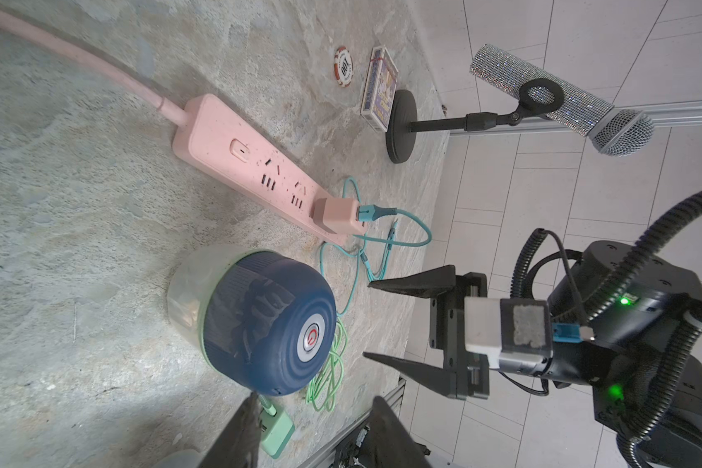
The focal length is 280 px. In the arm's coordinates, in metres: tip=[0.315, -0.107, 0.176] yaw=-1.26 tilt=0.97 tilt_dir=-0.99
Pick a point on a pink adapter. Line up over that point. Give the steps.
Pink adapter: at (216, 141)
Where the gripper would land: (121, 293)
Gap right in the image ~ 0.060 m
Gap up in the image ~ 0.092 m
Image right, in the arm's axes = (cos(yaw), sin(yaw)) = (cos(-1.26), sin(-1.26)) = (0.306, -0.952)
Image up, in the arm's axes = (-sin(yaw), cos(yaw)) = (0.952, 0.306)
Move = gap right * image right + gap up * image up = 0.060 * (0.306, -0.952) + 0.092 * (0.952, 0.306) = (0.106, -0.029) m
Target = tip + move = (0.315, -0.107) + (0.106, -0.029) = (0.421, -0.136) m
Length of the move = sqrt(0.106**2 + (-0.029)**2) = 0.110 m
Lined up before the move (within 0.02 m)? 0.110 >= 0.02, so no
